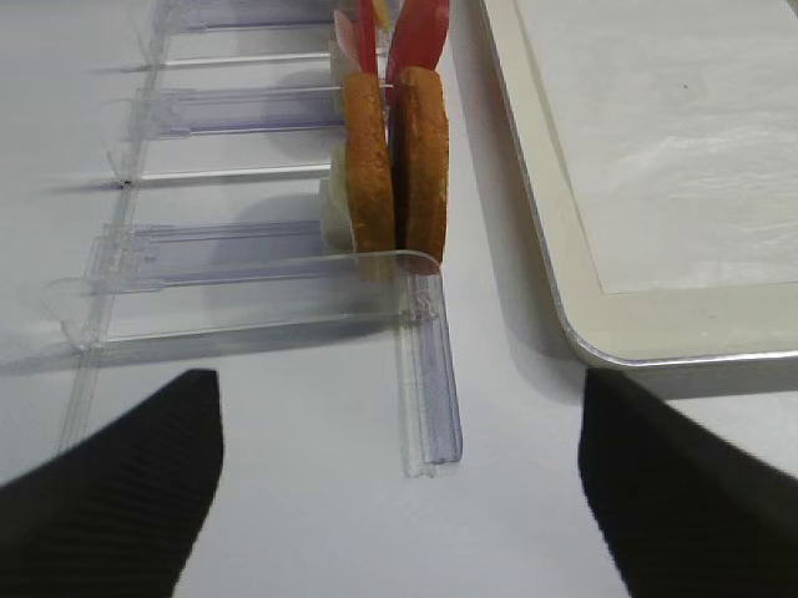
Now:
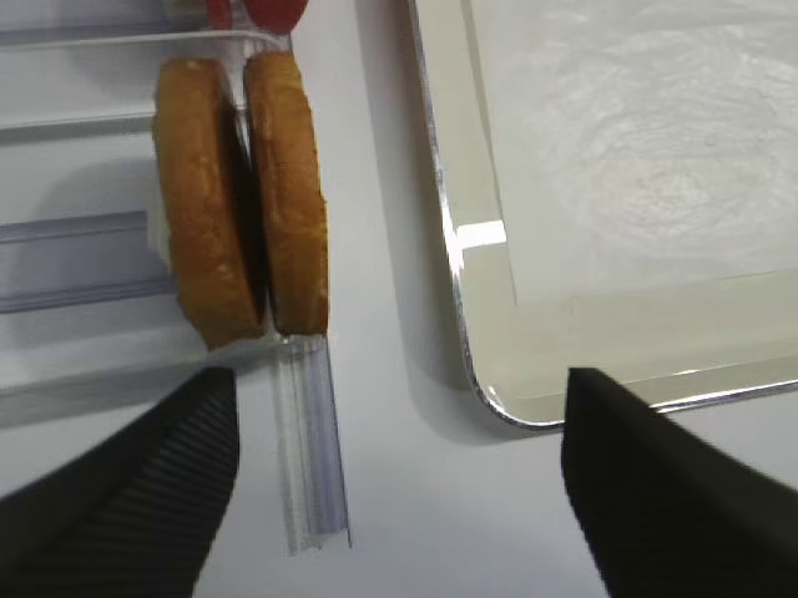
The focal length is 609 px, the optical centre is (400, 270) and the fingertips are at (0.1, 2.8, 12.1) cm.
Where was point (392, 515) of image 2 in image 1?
[499, 454]
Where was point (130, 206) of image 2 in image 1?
[302, 218]
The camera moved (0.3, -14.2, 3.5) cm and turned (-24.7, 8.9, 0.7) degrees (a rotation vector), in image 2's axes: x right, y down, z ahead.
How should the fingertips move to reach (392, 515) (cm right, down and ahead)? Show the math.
Match in image 1: (499, 454)
Lens distortion: small
Corrected for the turn = (499, 454) rotated by (24.7, -8.9, -0.7) degrees = (401, 184)
Parallax in y = 184 - 515 = -331 px
Pixels from centre = 184 - 270 = -86 px
Depth = (focal length * move down - pixels from centre * move ahead) / parallax = (609 * (-14.2) - (-86) * 3.5) / (-331) = (-8647.8 - (-301)) / (-331) = -8346.8 / (-331) = 25.2 cm
Right of the camera = (x - centre x) * depth / focal length = (392 - 400) * 25.2 / 609 = -0.3 cm
Down from the camera = (y - centre y) * depth / focal length = (515 - 270) * 25.2 / 609 = 10.1 cm
Offset = (right, down, depth) - fingertips = (-0.3, 10.1, 25.2) - (0.1, 2.8, 12.1) = (-0.4, 7.3, 13.1) cm
Would the fingertips close on that exact spot? no
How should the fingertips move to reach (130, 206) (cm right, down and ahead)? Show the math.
Match in image 1: (302, 218)
Lens distortion: small
Corrected for the turn = (302, 218) rotated by (24.7, -8.9, -0.7) degrees = (175, -83)
Parallax in y = -83 - 206 = -289 px
Pixels from centre = -83 - 270 = -353 px
Depth = (focal length * move down - pixels from centre * move ahead) / parallax = (609 * (-14.2) - (-353) * 3.5) / (-289) = (-8647.8 - (-1235.5)) / (-289) = -7412.3 / (-289) = 25.6 cm
Right of the camera ~ -11.2 cm
Down from the camera ~ -2.7 cm
Offset = (right, down, depth) - fingertips = (-11.2, -2.7, 25.6) - (0.1, 2.8, 12.1) = (-11.3, -5.5, 13.5) cm
Would the fingertips close on that exact spot? no
